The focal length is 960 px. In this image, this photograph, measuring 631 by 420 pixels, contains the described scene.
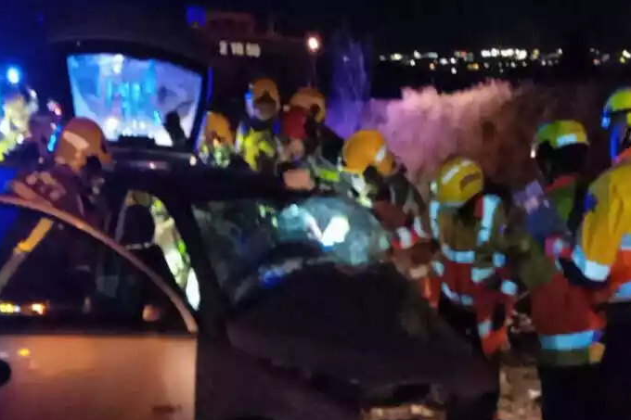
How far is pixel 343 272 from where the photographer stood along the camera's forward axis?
4.80m

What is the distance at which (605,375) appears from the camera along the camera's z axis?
4488 mm

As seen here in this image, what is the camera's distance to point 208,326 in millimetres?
4246

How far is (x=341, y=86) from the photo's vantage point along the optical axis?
3082 centimetres

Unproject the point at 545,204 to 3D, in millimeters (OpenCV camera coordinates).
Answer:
(1154, -28, 4877)

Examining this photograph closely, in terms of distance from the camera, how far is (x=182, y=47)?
1436 centimetres

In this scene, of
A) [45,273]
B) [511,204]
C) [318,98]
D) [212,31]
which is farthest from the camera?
[212,31]

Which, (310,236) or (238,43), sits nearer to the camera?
(310,236)

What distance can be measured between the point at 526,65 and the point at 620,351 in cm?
2472

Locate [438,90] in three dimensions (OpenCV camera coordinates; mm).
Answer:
(2884, -2817, 22661)

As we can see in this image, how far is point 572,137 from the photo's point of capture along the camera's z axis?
16.0 ft

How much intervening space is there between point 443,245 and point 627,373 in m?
1.75

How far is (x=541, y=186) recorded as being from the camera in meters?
5.06

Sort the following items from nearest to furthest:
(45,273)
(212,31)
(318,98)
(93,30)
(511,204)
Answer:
(45,273) → (511,204) → (318,98) → (93,30) → (212,31)

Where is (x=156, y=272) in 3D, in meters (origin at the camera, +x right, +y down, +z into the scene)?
(-0.71, 0.28, 4.26)

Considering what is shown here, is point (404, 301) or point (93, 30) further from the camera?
point (93, 30)

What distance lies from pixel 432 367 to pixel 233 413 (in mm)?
913

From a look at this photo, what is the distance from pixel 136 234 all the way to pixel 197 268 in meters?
0.32

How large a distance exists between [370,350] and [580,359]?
1146mm

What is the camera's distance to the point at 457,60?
3601 cm

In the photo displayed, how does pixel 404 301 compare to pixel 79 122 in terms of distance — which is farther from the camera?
pixel 79 122

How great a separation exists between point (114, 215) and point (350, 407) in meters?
1.48

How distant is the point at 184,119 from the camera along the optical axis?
14352mm
